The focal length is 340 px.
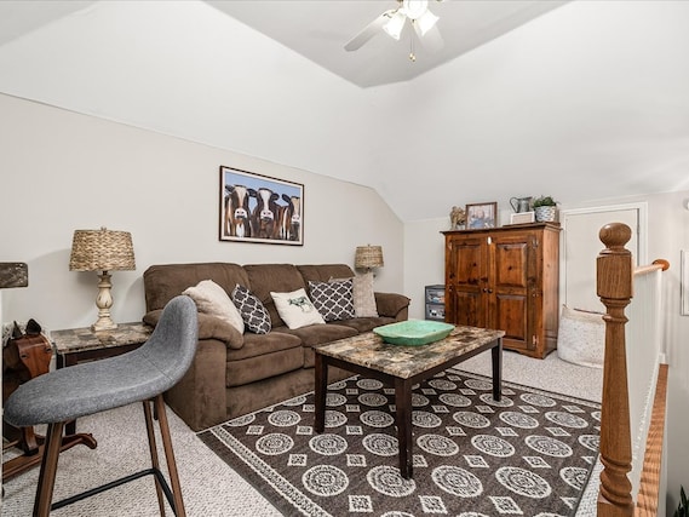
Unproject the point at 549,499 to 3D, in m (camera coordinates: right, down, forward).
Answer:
(0.90, 1.06, 1.54)

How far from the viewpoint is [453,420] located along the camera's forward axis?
7.44ft

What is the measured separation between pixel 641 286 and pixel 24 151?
377 centimetres

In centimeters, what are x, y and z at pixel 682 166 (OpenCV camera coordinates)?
(314, -86, 332)

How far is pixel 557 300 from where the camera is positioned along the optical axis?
13.7 feet

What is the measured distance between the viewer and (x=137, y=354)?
1.33 m

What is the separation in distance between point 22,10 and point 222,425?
9.18 ft

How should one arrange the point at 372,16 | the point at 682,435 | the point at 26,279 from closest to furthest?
the point at 26,279
the point at 372,16
the point at 682,435

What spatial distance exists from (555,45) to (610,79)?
551 mm

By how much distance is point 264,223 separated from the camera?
3.78 meters

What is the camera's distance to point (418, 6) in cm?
194

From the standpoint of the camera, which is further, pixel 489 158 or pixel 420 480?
pixel 489 158

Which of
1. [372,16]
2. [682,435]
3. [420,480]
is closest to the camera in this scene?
[420,480]

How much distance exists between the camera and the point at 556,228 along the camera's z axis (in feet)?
13.2

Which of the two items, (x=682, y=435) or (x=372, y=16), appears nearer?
(x=372, y=16)

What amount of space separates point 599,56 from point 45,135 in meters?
4.35

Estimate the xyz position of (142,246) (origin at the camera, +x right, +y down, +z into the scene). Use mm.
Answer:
(-1782, -106, 2904)

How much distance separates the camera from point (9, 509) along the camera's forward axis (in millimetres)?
1391

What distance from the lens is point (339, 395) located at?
2.67 m

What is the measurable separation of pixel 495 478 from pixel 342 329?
1.61 meters

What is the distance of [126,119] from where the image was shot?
9.11 feet

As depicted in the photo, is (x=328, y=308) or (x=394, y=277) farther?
(x=394, y=277)

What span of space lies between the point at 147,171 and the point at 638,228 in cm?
489
